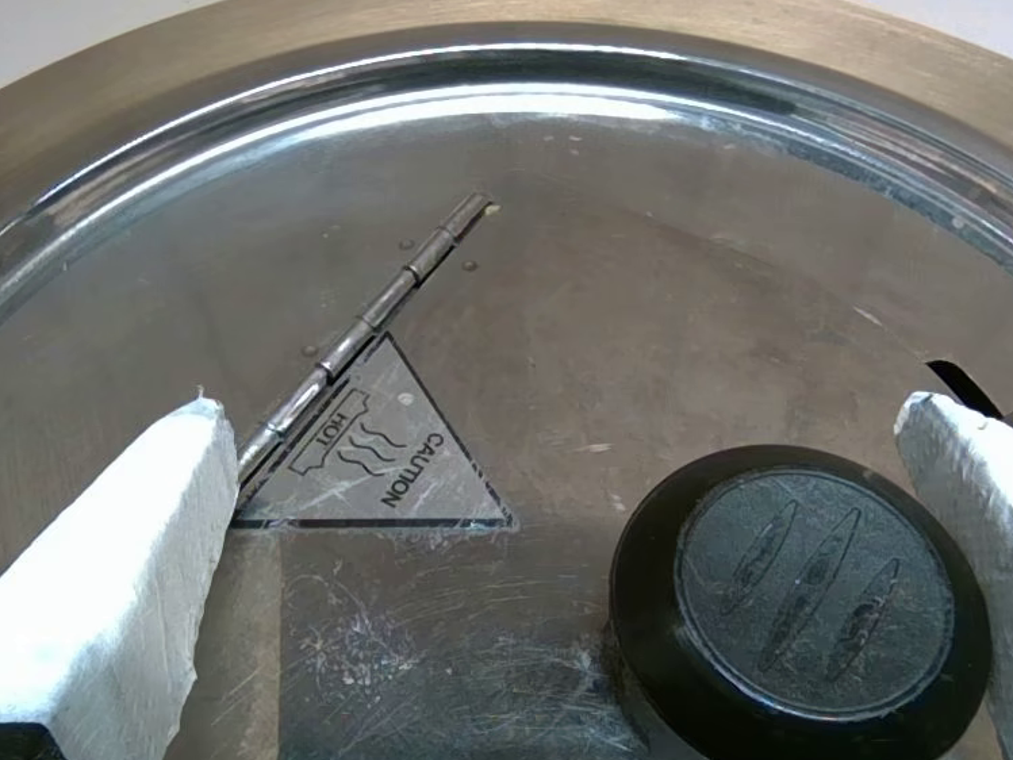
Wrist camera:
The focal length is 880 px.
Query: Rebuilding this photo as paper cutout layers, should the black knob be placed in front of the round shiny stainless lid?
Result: yes
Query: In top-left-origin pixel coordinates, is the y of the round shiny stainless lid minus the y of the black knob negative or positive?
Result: negative
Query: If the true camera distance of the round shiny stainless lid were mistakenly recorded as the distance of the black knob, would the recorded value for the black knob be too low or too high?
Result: too high
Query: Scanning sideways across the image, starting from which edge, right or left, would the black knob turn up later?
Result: left
